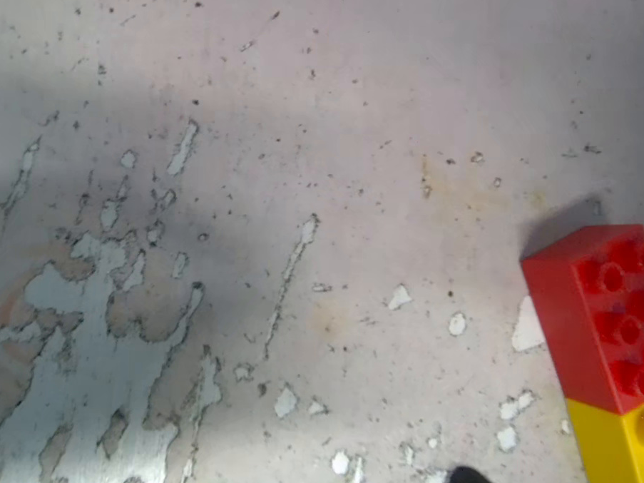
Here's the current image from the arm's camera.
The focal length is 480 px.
Please tell me the depth of the point at (399, 309) as seen from the camera. (in cm) Format: JSON
Answer: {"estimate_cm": 16.5}
distance camera the point at (88, 85)
(in cm) Format: JSON
Answer: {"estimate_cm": 12.1}
What depth does the camera see the point at (314, 295) at in cm? Format: JSON
Answer: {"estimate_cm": 15.2}
